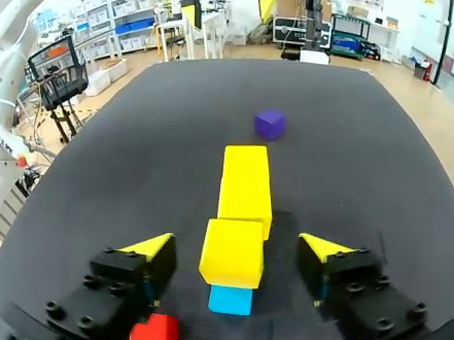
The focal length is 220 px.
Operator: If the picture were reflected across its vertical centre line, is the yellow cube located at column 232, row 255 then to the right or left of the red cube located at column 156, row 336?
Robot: Left
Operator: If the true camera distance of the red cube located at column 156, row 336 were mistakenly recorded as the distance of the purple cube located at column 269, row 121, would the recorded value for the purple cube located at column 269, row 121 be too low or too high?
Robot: Too low
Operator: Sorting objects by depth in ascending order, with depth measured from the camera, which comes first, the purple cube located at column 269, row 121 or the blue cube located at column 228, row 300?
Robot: The blue cube
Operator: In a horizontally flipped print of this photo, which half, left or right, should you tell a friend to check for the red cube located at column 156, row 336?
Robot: Right
